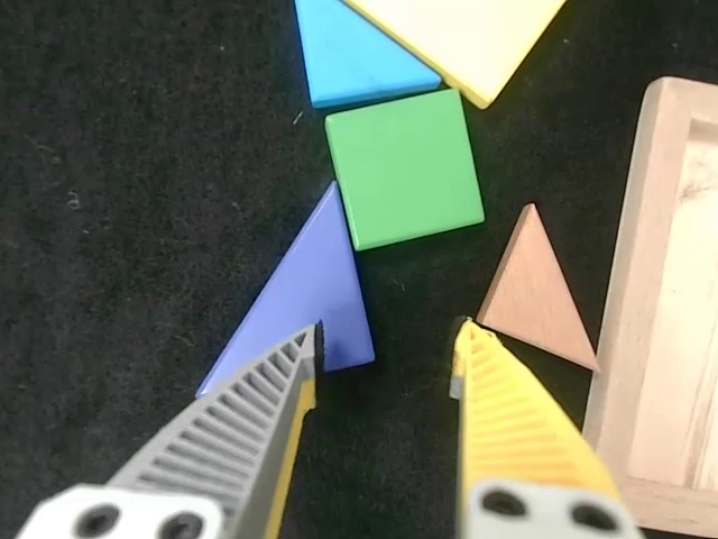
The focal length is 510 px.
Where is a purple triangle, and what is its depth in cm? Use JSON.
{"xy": [302, 298], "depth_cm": 13.1}
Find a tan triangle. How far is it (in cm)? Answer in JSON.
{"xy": [532, 298], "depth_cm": 13.5}
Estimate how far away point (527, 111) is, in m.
0.142
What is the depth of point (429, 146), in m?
0.132
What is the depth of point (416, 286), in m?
0.142
